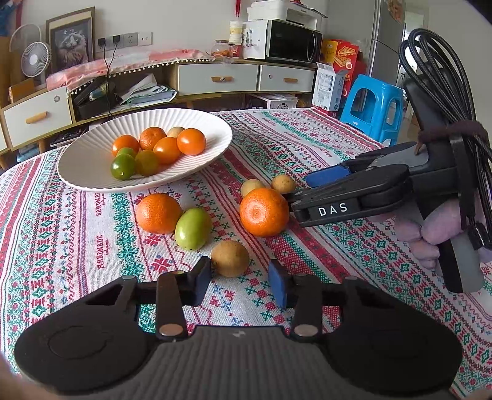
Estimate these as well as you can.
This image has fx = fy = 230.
**width of the green fruit?
1. 27 mm 2. 9 mm 3. 16 mm**
1.

**Order the green fruit and the white ribbed plate by distance to the camera: which is closest?
1. the white ribbed plate 2. the green fruit**
2.

